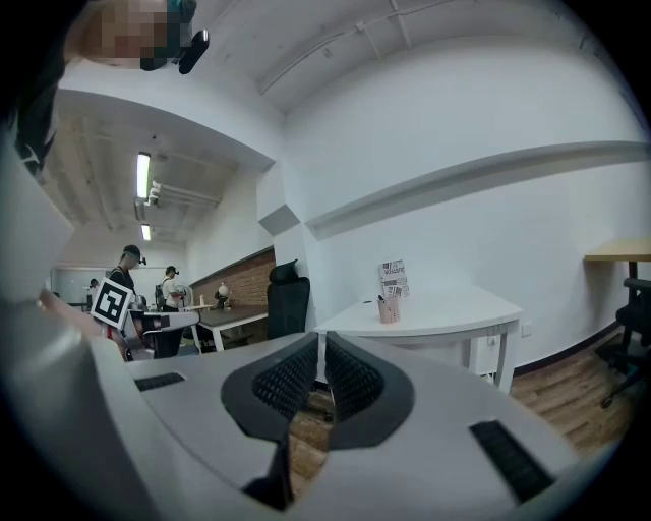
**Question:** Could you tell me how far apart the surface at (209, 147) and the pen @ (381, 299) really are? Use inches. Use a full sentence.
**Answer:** The real-world distance between the surface at (209, 147) and the pen @ (381, 299) is approximately 67.8 inches.

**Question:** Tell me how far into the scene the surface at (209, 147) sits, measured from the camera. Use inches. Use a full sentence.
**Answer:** Looking through the camera, the surface at (209, 147) is about 38.1 inches away.

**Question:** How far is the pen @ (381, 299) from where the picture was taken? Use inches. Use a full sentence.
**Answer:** The distance between the camera and the pen @ (381, 299) comes out to 22.8 inches.

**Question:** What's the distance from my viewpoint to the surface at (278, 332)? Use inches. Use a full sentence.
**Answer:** The estimated depth of the surface at (278, 332) from the camera is 44.8 inches.

